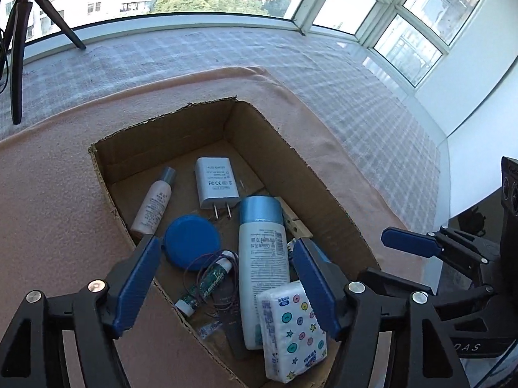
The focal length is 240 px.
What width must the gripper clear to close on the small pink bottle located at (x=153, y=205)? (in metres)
0.021 m.
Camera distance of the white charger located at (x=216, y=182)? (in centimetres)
22.0 cm.
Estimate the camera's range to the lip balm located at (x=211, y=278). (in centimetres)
18.1 cm.
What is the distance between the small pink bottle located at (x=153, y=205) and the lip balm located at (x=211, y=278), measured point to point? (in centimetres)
7.8 cm.
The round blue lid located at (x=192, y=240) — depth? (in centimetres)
19.5 cm.
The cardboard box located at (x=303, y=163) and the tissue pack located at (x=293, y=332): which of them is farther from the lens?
The cardboard box.
